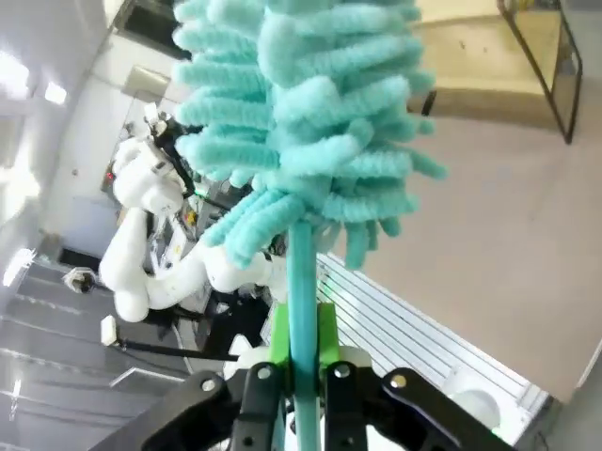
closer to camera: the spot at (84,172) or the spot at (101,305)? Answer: spot at (101,305)
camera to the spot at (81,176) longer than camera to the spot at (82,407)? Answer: Yep
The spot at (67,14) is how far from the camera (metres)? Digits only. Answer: 2.50
